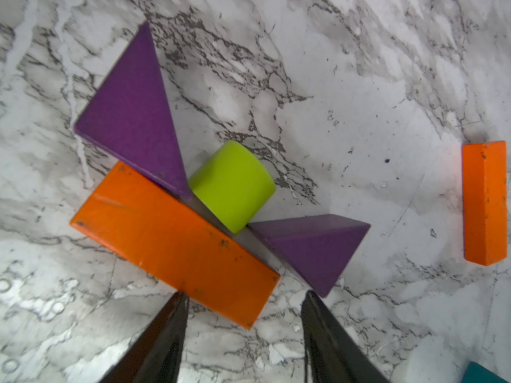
Input: Would moving the flat purple triangular block @ (x=133, y=110) a bit to the right, as the camera sees it, bring it sideways closer to the lime-green cylinder stub?
Output: Yes
Input: In normalised coordinates running from -1 at the left edge to +1 at the right edge, is the long orange painted rectangular bar's horizontal coordinate positive or negative?
Output: Negative
Input: Treating the image as a 2D array with row 0 at the bottom, is the long orange painted rectangular bar in a lower-numbered row than the flat purple triangular block @ (x=133, y=110)?
Output: Yes
Input: If I put my fingers on the right side of the flat purple triangular block @ (x=133, y=110), from the camera's view, are they between the flat purple triangular block @ (x=133, y=110) and the lime-green cylinder stub?
Output: Yes
